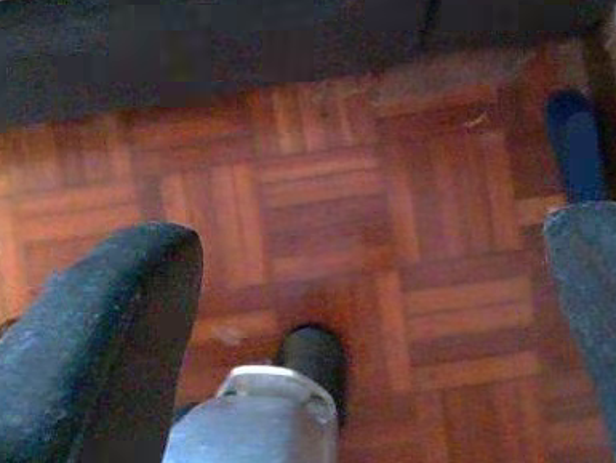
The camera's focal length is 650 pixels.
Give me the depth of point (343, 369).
Around 65.8 cm
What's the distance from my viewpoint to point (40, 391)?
Around 6.1 cm
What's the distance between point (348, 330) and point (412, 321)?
Around 6.8 cm
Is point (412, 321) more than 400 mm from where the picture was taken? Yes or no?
Yes
